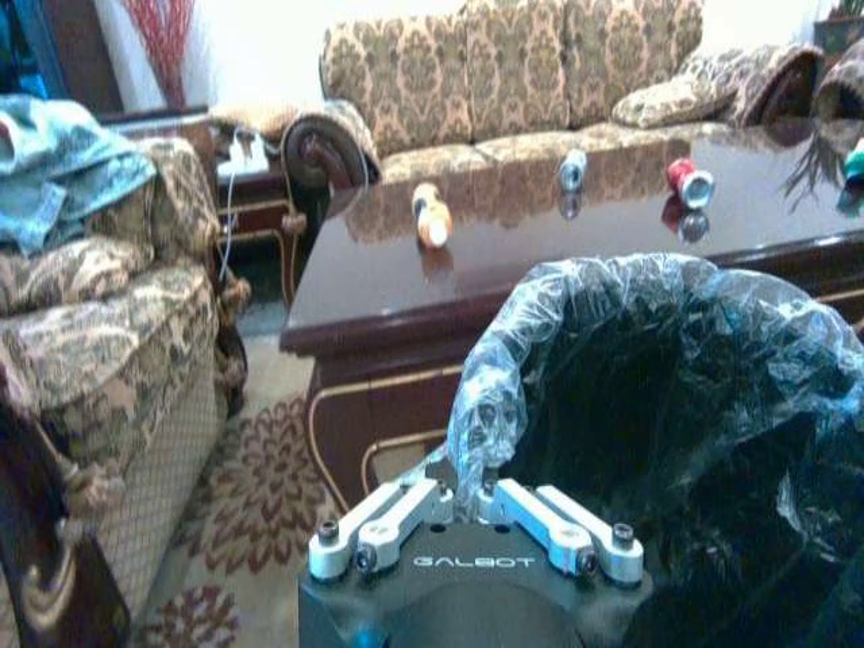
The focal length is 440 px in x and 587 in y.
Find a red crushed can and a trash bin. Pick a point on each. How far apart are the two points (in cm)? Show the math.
Red crushed can: pixel (691, 185), depth ~ 87.3 cm
Trash bin: pixel (682, 392), depth ~ 26.4 cm
Offset across the image ~ 43.3 cm
Depth offset = 87.3 - 26.4 = 60.9 cm
Straight-line distance = sqrt(offset across the image**2 + depth offset**2) = sqrt(43.3**2 + 60.9**2) = 74.7 cm
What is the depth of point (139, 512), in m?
0.930
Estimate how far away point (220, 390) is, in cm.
134.9
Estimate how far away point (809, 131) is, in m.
1.347
